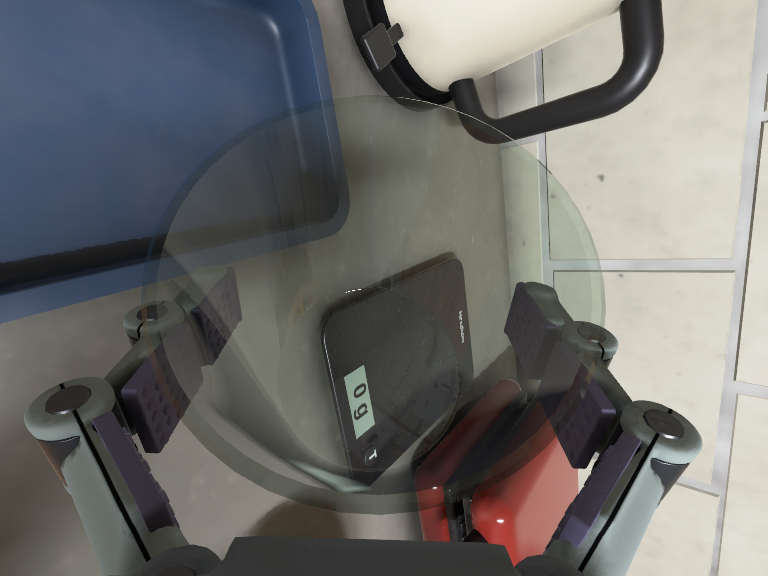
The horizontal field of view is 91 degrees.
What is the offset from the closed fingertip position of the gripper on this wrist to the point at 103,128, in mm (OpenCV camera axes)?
(-142, -88, 56)

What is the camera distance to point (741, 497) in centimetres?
48.3

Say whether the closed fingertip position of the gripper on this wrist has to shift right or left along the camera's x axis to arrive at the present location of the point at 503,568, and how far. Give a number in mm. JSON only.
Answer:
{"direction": "right", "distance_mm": 19}

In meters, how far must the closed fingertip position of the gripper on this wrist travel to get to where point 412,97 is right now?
0.285

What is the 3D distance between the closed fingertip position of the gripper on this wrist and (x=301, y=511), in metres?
0.255

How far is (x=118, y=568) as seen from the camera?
0.060 metres

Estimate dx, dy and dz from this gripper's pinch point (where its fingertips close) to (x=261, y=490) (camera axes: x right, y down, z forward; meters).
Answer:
(-0.088, 0.145, 0.142)

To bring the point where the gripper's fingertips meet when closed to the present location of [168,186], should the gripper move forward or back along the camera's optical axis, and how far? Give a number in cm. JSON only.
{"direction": "forward", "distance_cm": 8.0}

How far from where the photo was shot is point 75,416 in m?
0.076

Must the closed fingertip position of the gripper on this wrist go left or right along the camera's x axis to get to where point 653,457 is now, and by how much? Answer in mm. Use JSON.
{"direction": "right", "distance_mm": 60}

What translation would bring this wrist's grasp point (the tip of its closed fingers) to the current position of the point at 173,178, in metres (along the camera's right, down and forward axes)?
(-0.120, -0.070, 0.082)

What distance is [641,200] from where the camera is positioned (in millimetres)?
459

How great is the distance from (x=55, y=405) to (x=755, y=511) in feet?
2.353

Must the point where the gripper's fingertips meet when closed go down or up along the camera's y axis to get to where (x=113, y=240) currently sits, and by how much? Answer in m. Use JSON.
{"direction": "up", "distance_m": 0.031}

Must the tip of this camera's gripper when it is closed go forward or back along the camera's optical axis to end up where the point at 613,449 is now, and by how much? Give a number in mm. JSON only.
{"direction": "back", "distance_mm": 62}

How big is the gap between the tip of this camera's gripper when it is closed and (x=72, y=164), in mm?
172

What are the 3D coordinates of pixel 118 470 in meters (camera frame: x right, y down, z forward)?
(-0.048, 0.033, 0.068)

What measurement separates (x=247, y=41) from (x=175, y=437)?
0.259m

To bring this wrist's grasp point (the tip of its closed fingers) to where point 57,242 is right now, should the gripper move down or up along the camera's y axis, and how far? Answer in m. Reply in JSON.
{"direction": "up", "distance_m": 0.028}

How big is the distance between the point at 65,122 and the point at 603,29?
524 millimetres
